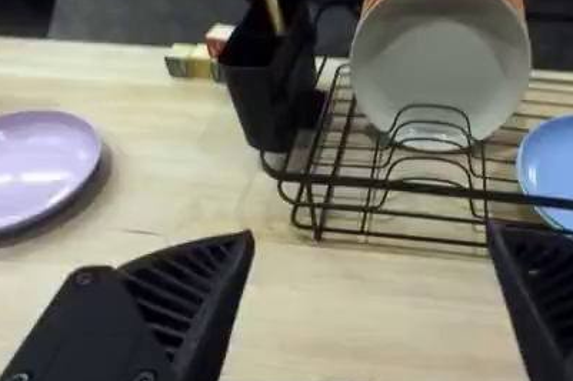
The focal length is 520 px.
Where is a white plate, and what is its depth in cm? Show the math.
Location: (440, 52)
Edge pixels: (352, 63), (530, 63)
Span in pixels = 530 - 352 = 178 px
True span ≈ 17.4 cm
Depth = focal length * true span / span in pixels = 520 * 17.4 / 178 = 50.8 cm
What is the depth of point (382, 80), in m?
0.538
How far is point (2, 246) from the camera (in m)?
0.468
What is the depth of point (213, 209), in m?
0.501
